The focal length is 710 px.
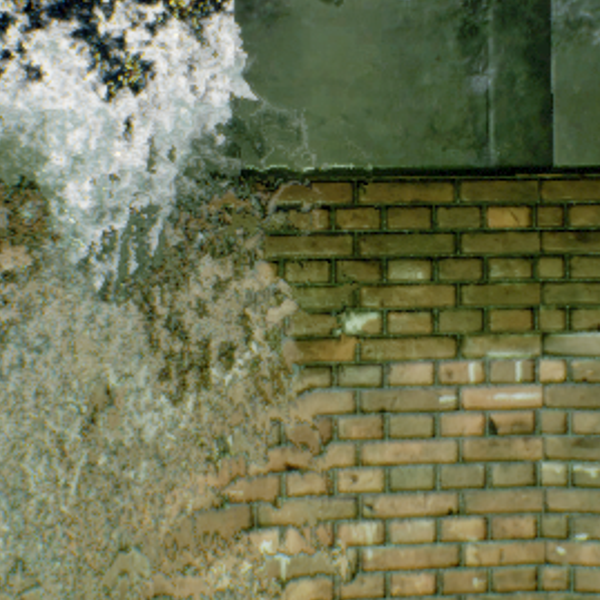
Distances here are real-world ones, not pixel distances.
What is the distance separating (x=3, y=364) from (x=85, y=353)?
232mm

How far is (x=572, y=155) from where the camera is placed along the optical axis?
207 centimetres

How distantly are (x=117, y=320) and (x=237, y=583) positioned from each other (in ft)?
3.21

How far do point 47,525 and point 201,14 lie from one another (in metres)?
15.7

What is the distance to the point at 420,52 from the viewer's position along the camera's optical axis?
82.0 inches

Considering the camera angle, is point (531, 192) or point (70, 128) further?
point (531, 192)

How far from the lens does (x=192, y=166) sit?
2.33m

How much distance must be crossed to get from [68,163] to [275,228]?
2.22 feet

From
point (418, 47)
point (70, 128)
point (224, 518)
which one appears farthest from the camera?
point (224, 518)

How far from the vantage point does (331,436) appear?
258cm

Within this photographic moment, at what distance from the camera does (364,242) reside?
98.2 inches

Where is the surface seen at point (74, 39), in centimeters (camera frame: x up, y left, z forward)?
(758, 634, 2096)

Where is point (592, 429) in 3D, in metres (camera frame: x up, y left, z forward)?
(-0.45, -1.04, 2.46)

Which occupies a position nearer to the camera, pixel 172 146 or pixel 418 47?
pixel 418 47

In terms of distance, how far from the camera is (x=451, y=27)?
6.79ft

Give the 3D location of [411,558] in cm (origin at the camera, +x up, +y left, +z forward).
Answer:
(-89, -41, 260)

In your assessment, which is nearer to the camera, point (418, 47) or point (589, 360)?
point (418, 47)

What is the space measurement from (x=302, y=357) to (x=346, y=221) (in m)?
0.50

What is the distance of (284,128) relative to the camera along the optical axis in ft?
6.95

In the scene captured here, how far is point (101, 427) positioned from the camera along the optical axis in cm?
250

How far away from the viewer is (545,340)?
2.47 meters

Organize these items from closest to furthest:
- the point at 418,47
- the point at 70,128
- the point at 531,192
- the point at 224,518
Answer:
the point at 418,47
the point at 70,128
the point at 531,192
the point at 224,518

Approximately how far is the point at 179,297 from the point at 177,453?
52 cm
